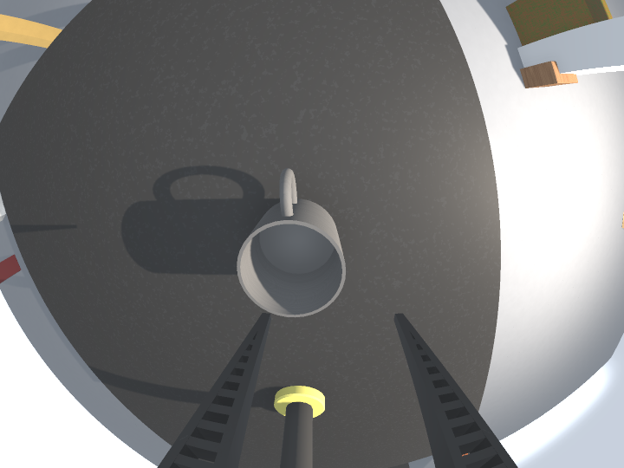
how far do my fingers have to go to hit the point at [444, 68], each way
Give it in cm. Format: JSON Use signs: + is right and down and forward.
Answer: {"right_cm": 13.4, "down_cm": -18.7, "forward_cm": 17.0}
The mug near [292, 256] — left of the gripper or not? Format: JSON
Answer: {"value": true}
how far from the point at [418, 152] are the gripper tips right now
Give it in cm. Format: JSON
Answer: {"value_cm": 21.2}
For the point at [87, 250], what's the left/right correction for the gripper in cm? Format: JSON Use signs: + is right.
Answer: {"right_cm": -38.4}
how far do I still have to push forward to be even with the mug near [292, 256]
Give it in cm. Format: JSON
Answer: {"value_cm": 16.0}
